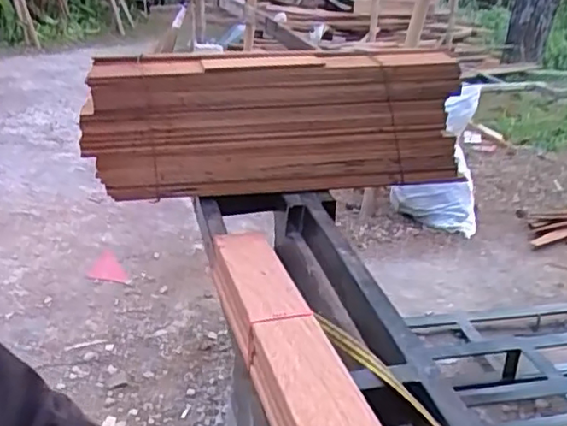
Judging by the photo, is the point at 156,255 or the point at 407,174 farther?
the point at 156,255

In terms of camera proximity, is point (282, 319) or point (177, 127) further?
point (177, 127)

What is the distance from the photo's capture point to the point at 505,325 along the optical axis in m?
2.11

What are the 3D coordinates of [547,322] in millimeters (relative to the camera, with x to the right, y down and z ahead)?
(885, 368, 2159)

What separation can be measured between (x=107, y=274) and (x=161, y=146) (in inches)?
47.55

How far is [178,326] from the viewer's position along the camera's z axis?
6.039 ft

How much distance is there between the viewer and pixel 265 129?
3.467ft

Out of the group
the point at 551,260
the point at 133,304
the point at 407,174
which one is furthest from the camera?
the point at 551,260

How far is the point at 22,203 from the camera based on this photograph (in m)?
2.60

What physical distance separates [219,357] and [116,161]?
834 millimetres

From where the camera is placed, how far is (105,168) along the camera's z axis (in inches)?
40.50

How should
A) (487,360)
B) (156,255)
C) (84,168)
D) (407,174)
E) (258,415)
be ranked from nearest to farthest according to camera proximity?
(407,174), (258,415), (487,360), (156,255), (84,168)

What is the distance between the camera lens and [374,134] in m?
1.10

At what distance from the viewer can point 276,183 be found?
109.6cm

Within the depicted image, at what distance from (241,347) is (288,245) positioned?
0.45 m

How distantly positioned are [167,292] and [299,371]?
1515 mm

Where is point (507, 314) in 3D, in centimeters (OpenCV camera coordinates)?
(73.2, 33.1, 209.9)

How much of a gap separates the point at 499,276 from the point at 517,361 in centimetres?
77.1

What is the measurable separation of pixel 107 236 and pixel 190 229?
0.32 meters

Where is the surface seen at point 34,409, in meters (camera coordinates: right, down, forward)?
(-0.096, 0.075, 0.239)

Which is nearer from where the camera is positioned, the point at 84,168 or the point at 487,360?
the point at 487,360

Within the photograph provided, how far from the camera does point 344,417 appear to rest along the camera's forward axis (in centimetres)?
50.4

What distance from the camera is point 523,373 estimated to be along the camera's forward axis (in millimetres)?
1726
